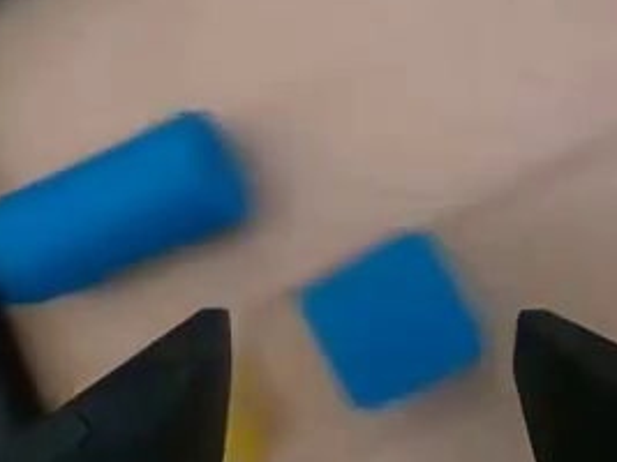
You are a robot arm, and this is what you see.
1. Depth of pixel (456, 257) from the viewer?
I'd say 17.7 cm.
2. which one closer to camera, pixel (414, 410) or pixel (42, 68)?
The nearer one is pixel (414, 410).
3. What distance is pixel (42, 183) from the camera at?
Depth: 18.2 cm.
